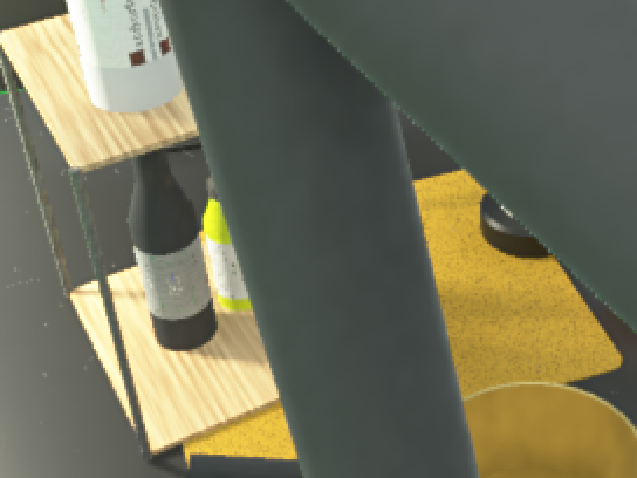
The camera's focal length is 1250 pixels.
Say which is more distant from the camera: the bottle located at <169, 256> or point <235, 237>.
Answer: bottle located at <169, 256>
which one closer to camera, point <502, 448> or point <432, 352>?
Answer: point <432, 352>
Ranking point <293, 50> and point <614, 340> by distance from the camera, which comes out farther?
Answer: point <614, 340>
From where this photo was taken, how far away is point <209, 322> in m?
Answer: 1.20
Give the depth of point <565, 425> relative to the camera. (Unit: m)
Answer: 1.01
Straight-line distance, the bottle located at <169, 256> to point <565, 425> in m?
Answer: 0.38
